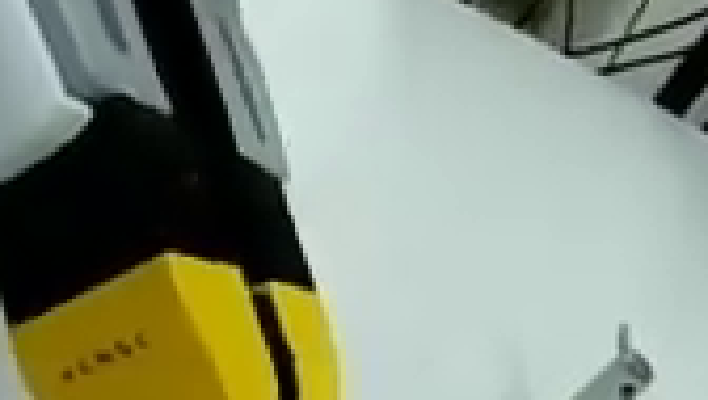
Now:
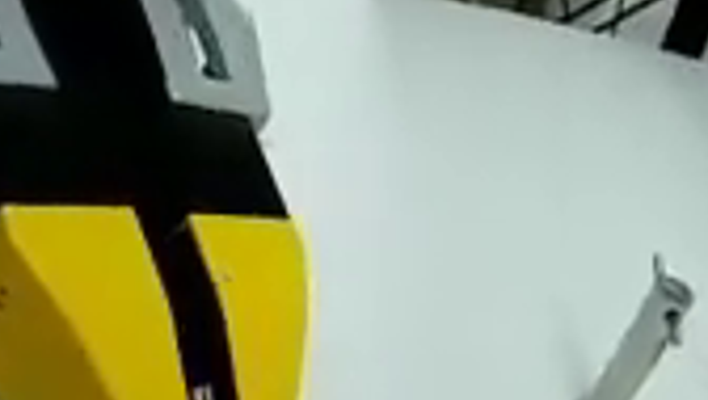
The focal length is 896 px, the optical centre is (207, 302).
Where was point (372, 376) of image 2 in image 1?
hidden
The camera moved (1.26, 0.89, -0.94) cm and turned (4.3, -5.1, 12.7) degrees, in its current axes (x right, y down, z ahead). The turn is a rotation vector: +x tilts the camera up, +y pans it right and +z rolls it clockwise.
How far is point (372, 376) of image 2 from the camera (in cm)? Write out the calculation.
Same point in image 1: hidden, so can't triangulate
Estimated depth ~ 28.3 cm
